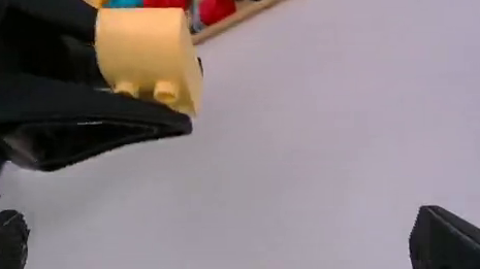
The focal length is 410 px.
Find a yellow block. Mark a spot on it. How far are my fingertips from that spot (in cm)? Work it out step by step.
Where the fingertips would meet: pixel (222, 231), depth ≈ 9.5 cm
Yellow block: pixel (146, 49), depth ≈ 14.5 cm
Forward = object depth - fingertip depth = 14.5 - 9.5 = 5.0 cm
Right of the fingertips ≈ -2.7 cm
Down from the fingertips ≈ -4.7 cm
Distance = √(forward² + right² + down²) = √(5.0² + (-2.7)² + (-4.7)²) = 7.4 cm
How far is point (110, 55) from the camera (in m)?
0.15
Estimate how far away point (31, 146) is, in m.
0.17
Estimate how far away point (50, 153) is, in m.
0.17
